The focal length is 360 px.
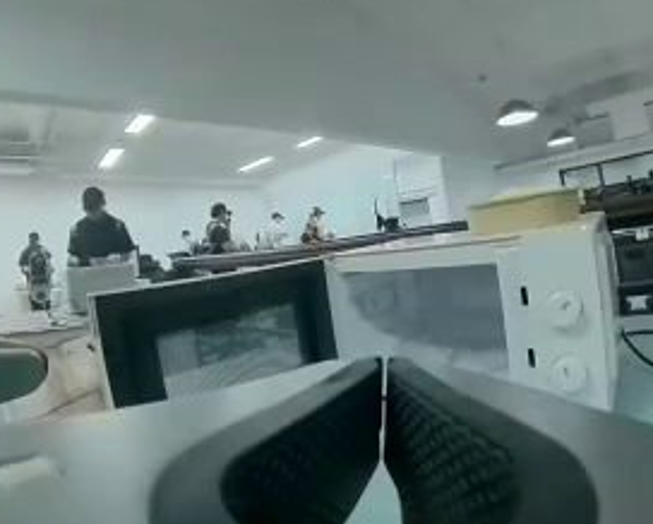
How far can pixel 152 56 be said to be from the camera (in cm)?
248.8

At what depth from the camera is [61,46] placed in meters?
2.119

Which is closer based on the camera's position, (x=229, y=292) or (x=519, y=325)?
(x=519, y=325)

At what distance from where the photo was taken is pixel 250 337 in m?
0.566

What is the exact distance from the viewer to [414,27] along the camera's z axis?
3.281m

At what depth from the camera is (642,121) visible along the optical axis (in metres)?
3.896

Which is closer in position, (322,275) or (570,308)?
(570,308)

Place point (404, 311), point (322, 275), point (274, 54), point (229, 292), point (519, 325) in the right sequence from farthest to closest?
point (274, 54) → point (404, 311) → point (322, 275) → point (229, 292) → point (519, 325)

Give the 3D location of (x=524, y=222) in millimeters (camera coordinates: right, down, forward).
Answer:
(269, -47, 450)

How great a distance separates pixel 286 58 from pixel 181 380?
328.5cm

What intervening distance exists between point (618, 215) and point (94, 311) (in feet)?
3.222

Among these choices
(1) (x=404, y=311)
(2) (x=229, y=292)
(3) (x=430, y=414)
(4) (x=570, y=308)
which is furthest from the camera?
(1) (x=404, y=311)

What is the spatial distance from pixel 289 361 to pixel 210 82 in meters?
2.882

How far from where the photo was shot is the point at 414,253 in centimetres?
52.6

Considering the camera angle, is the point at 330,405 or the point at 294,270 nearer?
the point at 330,405

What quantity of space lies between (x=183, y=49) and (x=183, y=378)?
116.67 inches

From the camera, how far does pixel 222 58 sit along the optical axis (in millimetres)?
2786

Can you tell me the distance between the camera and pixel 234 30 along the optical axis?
2759mm

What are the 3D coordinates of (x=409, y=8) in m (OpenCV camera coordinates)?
(0.761, -2.491, 2.983)

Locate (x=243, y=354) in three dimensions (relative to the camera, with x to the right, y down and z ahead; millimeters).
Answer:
(-124, 139, 556)

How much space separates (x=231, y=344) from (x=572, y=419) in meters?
0.520

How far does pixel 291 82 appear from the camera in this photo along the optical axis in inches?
124.45

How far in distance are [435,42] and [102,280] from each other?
3.887 meters
